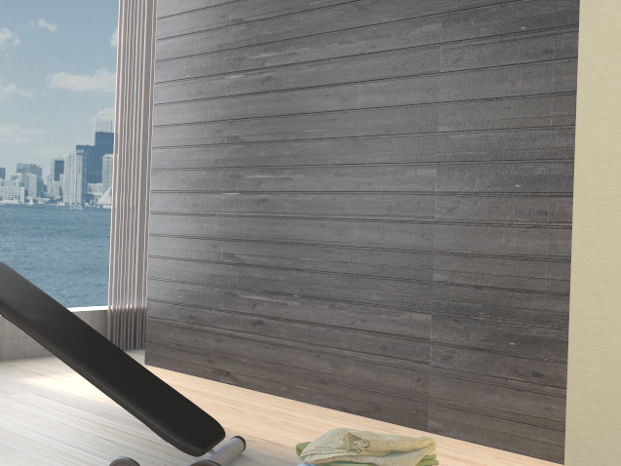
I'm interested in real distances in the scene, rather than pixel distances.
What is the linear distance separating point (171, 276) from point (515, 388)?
7.16ft

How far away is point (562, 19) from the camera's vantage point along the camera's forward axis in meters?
3.30

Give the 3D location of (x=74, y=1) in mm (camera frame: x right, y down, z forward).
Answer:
(-9102, -8935, 32828)

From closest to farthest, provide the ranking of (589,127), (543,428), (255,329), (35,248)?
(589,127)
(543,428)
(255,329)
(35,248)

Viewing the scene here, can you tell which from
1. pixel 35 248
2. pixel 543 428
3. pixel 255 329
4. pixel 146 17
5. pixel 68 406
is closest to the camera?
pixel 543 428

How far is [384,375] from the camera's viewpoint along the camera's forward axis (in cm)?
385

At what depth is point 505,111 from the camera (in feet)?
11.3

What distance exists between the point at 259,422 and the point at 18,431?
3.27ft

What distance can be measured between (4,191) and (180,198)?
96.9ft

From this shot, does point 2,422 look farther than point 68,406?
No

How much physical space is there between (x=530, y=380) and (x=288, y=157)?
5.28 feet

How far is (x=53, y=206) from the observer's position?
32.8 m

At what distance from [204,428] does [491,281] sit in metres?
1.29

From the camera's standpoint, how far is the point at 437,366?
3.66 metres

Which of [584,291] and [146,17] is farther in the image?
[146,17]

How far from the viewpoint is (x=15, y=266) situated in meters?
32.4

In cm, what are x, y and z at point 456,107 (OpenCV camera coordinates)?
(61, -52, 361)

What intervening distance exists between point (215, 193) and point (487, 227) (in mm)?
1666

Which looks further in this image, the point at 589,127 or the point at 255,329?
the point at 255,329

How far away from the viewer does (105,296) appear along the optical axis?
33501 millimetres

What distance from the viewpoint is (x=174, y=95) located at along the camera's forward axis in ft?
16.0

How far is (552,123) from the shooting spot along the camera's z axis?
10.9ft

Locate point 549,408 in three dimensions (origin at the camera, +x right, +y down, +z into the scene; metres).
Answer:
(0.90, 0.66, 3.32)
